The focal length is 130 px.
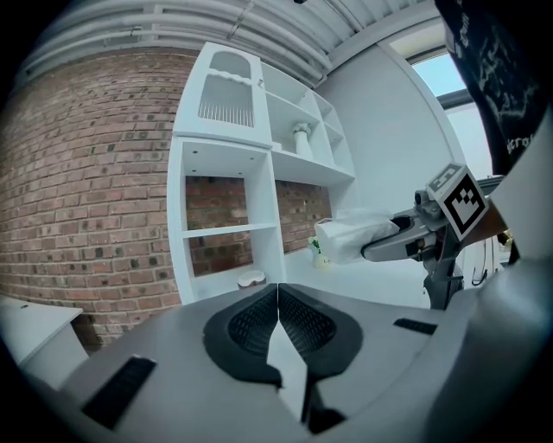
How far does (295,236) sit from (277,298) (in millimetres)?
767

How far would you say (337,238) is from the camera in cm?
16.8

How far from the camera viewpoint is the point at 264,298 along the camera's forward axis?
8.7cm

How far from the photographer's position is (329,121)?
0.84 meters

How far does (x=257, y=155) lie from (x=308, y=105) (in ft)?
2.12

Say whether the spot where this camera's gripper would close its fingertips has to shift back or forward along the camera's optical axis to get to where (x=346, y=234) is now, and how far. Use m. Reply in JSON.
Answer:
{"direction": "forward", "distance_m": 0.056}

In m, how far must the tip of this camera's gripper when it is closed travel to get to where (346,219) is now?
0.13

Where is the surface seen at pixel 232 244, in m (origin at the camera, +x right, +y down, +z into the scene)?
(-0.214, 0.113, 0.613)

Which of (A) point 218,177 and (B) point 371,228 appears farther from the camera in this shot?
(A) point 218,177

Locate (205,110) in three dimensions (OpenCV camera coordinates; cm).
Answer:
(-21.1, -32.7, 28.7)

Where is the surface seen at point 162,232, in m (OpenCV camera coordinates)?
(-0.477, 0.046, 0.444)

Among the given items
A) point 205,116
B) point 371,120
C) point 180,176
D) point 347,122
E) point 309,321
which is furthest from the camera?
point 347,122

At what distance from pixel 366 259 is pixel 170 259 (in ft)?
2.15

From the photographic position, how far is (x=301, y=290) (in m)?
0.09

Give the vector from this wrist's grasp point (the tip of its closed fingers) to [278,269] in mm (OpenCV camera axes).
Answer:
(-2, 101, 292)

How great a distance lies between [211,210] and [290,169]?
420 mm

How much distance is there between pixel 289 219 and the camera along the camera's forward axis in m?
0.84

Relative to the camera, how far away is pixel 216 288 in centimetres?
46.3

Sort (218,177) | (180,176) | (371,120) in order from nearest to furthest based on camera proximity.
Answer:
1. (180,176)
2. (218,177)
3. (371,120)

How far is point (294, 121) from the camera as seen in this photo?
2.058 feet

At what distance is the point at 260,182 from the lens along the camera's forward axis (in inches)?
17.88

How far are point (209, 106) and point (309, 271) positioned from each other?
75.3 centimetres

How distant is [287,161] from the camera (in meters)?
0.51

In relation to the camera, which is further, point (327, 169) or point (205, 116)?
point (327, 169)

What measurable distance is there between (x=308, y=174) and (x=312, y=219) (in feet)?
1.28

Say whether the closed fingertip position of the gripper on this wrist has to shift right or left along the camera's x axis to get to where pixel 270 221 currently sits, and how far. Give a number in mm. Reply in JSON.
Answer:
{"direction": "left", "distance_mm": 27}

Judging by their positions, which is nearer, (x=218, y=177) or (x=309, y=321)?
(x=309, y=321)
